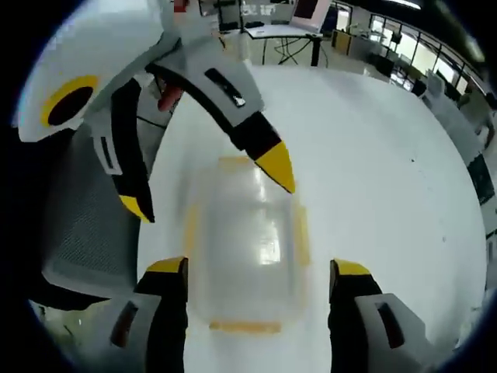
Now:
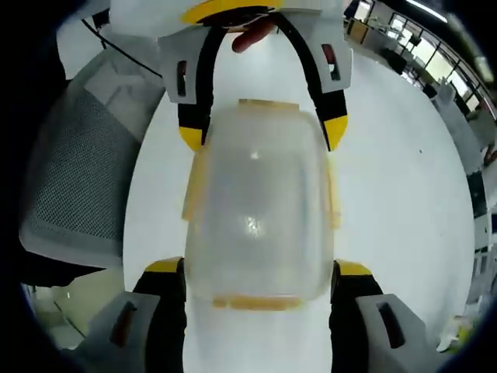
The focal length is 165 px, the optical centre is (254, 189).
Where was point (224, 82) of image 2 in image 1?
[213, 129]
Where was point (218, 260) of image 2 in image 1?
[218, 293]
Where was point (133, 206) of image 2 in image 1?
[143, 249]
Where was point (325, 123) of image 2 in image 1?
moved
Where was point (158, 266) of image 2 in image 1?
on the gripper
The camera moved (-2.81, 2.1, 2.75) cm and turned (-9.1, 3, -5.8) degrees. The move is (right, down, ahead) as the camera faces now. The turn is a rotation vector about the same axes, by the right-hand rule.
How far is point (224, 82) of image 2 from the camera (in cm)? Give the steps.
Same point in image 1: (213, 129)
Lens distortion: too large to triangulate
Depth ≈ 26.3 cm
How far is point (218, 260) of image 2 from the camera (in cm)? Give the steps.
Same point in image 1: (218, 293)
Lens distortion: too large to triangulate
Depth ≈ 16.2 cm
